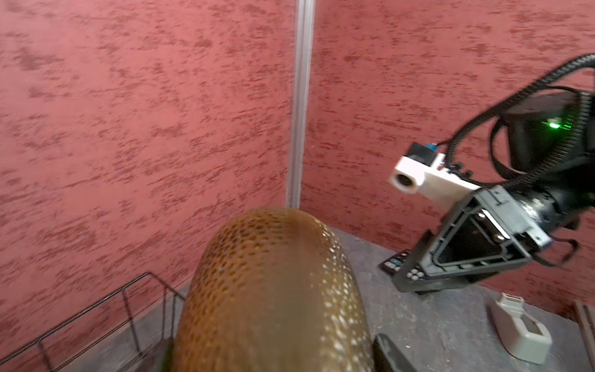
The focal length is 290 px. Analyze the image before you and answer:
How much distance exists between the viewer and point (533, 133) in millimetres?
295

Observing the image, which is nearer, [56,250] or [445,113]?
[56,250]

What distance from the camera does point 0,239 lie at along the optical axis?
1.091ft

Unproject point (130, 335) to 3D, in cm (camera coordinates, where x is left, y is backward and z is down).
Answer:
(30.7, -49.4, 25.5)

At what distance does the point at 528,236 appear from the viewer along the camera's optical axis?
0.851 ft

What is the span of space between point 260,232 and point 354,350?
46 mm

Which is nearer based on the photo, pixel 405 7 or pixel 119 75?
pixel 119 75

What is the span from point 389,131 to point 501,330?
470 mm

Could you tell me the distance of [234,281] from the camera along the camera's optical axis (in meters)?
0.083

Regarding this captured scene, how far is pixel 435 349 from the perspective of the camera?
1.793 feet

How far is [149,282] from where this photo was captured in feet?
1.843

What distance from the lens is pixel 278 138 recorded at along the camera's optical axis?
0.855m

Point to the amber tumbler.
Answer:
[273,311]

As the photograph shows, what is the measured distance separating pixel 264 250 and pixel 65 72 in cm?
42.2

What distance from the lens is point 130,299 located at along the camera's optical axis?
52.8 cm

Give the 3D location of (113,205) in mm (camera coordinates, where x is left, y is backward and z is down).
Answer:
(310, -454, 31)

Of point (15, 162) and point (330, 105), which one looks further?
point (330, 105)

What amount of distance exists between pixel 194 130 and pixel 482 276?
0.508 m
